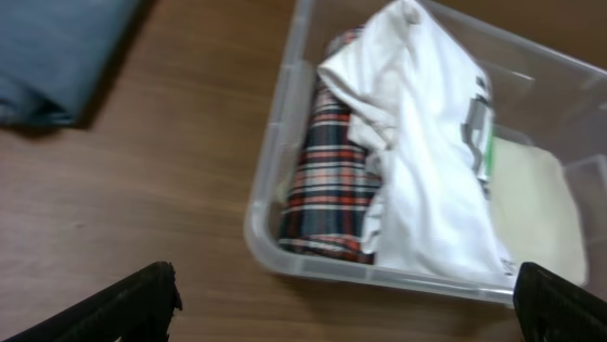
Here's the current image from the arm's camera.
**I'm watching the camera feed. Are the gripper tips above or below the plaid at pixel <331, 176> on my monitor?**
below

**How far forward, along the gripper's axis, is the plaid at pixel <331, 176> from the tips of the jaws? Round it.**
approx. 17 centimeters

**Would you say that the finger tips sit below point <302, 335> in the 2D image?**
nope

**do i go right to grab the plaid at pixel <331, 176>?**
nope

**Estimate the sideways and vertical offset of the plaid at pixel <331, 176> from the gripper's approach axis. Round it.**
1 centimeter to the left / 6 centimeters down

